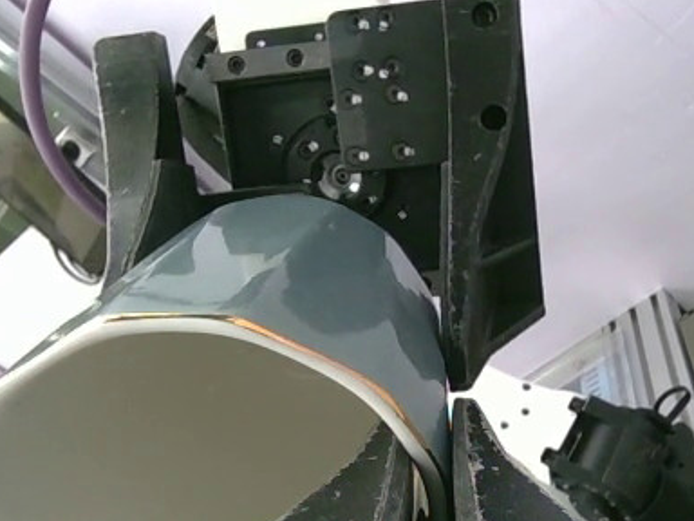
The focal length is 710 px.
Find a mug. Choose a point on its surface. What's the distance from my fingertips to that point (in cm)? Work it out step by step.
Where the fingertips would meet: pixel (435, 413), depth ≈ 14.9 cm
Mug: pixel (234, 369), depth ≈ 14.7 cm
Forward = object depth − fingertip depth = 14.7 − 14.9 = -0.2 cm
Right of the fingertips ≈ -4.2 cm
Down from the fingertips ≈ -0.9 cm
Straight-line distance = √(forward² + right² + down²) = √((-0.2)² + (-4.2)² + (-0.9)²) = 4.3 cm
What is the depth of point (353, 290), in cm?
13.2
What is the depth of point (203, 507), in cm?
14.9
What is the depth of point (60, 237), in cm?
82.3
